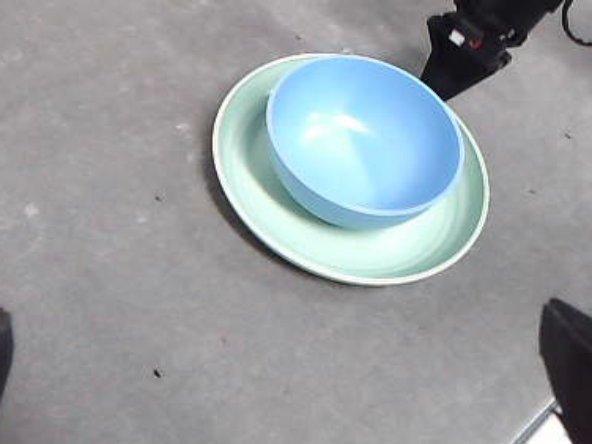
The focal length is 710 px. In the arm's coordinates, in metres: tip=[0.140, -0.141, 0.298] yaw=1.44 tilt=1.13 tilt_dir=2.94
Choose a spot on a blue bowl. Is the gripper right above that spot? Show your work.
Blue bowl: at (362, 137)
Going straight down, the gripper lands: below the image
Gap right in the image ≈ 0.102 m
Gap up in the image ≈ 0.318 m
Image right, in the arm's axes = (cos(yaw), sin(yaw)) = (cos(1.44), sin(1.44)) = (0.130, 0.991)
Image up, in the arm's axes = (-sin(yaw), cos(yaw)) = (-0.991, 0.130)
Move = gap right · image right + gap up · image up = 0.102 · (0.130, 0.991) + 0.318 · (-0.991, 0.130) = (-0.302, 0.142) m
Goal = tip + move = (0.140, -0.141) + (-0.302, 0.142) = (-0.162, 0.001) m
Length of the move = √((-0.302)² + 0.142²) = 0.334 m
Lined up (within 0.02 m)? 0.334 ≥ 0.02, so no
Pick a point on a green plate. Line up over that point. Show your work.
Green plate: at (241, 161)
Going straight down, the gripper lands: below the image
Gap right in the image ≈ 0.012 m
Gap up in the image ≈ 0.279 m
Image right, in the arm's axes = (cos(yaw), sin(yaw)) = (cos(1.44), sin(1.44)) = (0.130, 0.991)
Image up, in the arm's axes = (-sin(yaw), cos(yaw)) = (-0.991, 0.130)
Move = gap right · image right + gap up · image up = 0.012 · (0.130, 0.991) + 0.279 · (-0.991, 0.130) = (-0.275, 0.048) m
Goal = tip + move = (0.140, -0.141) + (-0.275, 0.048) = (-0.135, -0.093) m
Length of the move = √((-0.275)² + 0.048²) = 0.279 m
Already lined up (within 0.02 m)? 0.279 ≥ 0.02, so no
